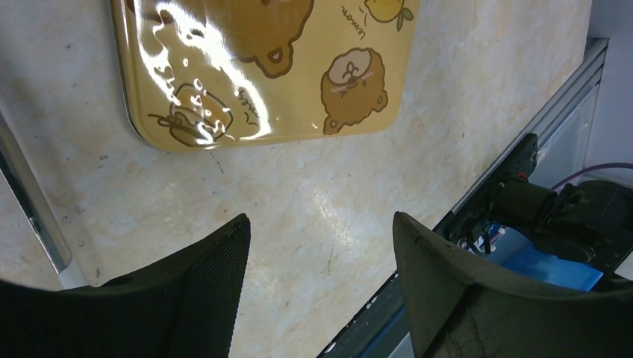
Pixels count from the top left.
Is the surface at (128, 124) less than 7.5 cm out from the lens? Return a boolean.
False
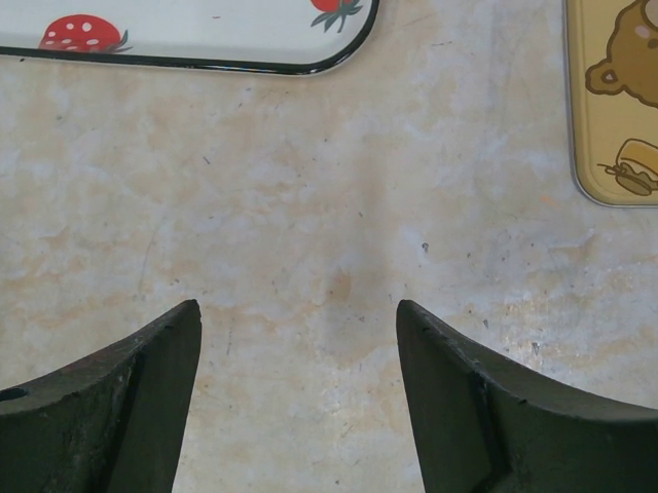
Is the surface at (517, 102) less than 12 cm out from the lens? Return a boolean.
False
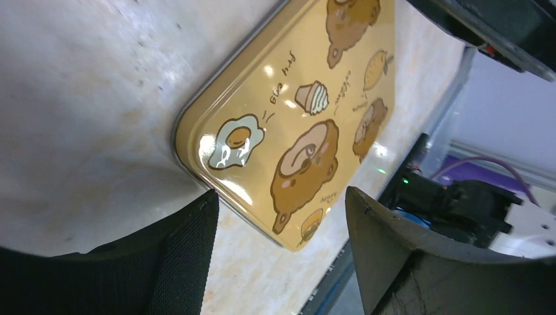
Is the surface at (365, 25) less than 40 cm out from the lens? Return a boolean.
True
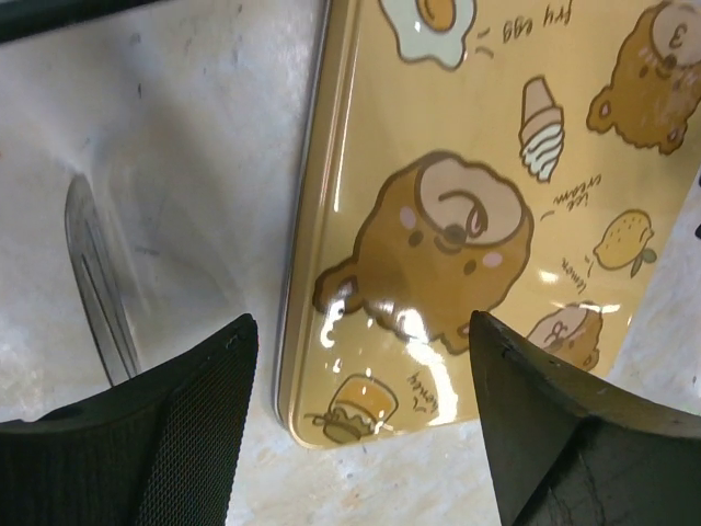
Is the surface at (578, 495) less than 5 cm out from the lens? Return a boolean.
False
